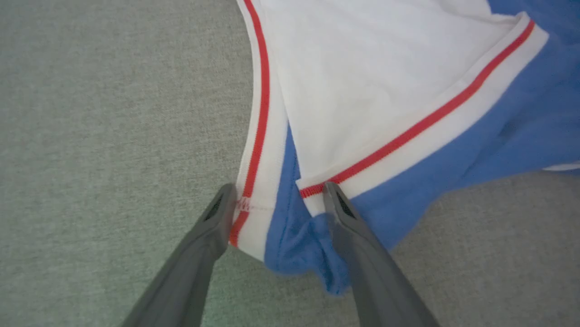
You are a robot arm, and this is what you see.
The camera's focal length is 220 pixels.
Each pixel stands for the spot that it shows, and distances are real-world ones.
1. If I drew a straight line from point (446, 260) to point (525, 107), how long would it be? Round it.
around 0.10 m
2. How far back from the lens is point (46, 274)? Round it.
around 0.09 m
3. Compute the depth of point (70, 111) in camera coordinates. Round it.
around 0.12 m
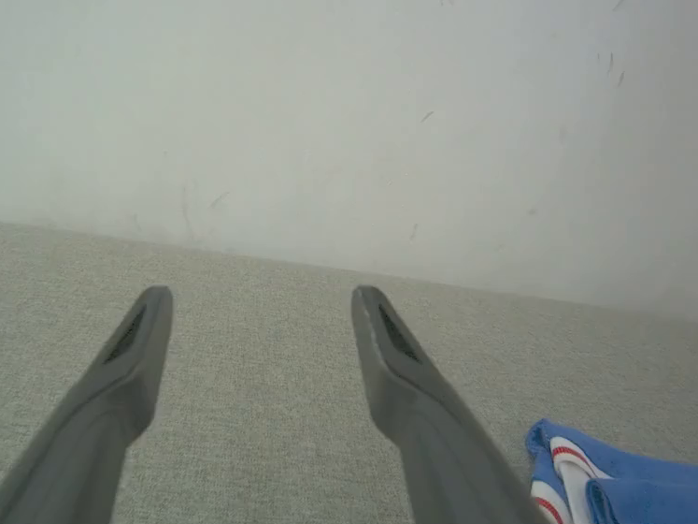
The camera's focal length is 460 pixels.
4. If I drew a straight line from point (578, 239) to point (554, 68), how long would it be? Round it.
around 0.21 m
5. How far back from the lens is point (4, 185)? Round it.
around 0.46 m
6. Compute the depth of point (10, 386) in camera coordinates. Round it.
around 0.21 m
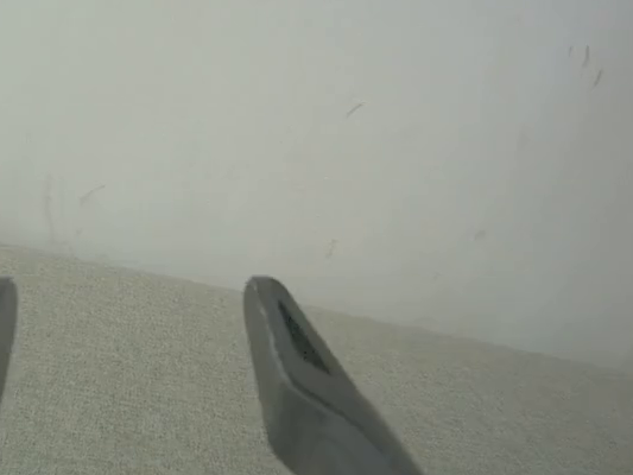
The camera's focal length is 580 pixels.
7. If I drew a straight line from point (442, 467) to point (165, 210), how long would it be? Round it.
around 0.31 m
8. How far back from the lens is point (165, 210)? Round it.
around 0.52 m
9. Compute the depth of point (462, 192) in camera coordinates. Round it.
around 0.57 m
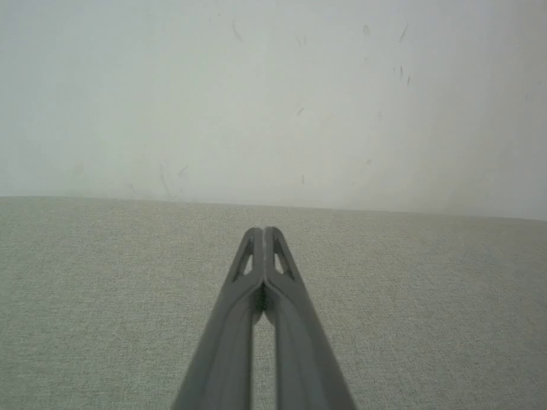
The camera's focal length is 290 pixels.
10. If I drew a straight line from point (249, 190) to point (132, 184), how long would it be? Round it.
around 0.22 m
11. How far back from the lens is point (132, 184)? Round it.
around 0.54 m
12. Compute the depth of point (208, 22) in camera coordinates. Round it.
around 0.42 m
